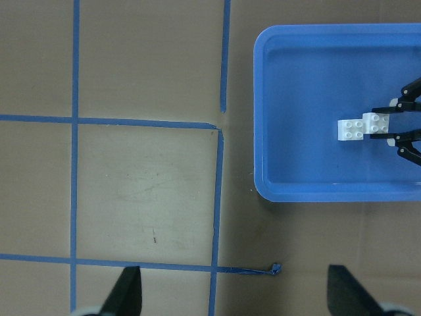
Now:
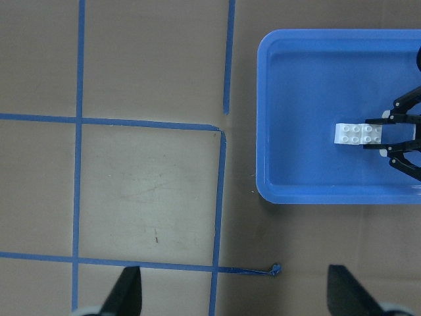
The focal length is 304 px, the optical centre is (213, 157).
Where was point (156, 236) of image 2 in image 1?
[154, 236]
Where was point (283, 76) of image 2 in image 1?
[280, 73]
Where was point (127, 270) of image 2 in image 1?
on the gripper
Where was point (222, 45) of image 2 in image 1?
[218, 41]
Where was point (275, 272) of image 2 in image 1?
[275, 271]
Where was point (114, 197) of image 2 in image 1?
[111, 197]
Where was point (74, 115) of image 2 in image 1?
[70, 115]
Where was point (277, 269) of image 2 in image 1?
[277, 268]
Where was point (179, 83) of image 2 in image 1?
[175, 81]
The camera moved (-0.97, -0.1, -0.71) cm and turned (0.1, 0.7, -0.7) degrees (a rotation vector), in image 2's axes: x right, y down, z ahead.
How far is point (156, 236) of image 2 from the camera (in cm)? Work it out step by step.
Match in image 1: (154, 236)
Lens distortion: small
With the camera's turn undone = (154, 236) rotated by (-0.1, -0.7, 0.7) degrees = (149, 236)
Disparity in x = 149 - 156 = -7 px, too small to triangulate
Depth ≈ 52.0 cm
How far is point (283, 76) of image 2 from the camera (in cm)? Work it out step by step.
Match in image 1: (280, 73)
Lens distortion: small
With the camera's turn undone = (280, 73) rotated by (-0.1, -0.7, 0.7) degrees = (277, 75)
Disparity in x = 277 - 283 = -6 px, too small to triangulate
Depth ≈ 49.0 cm
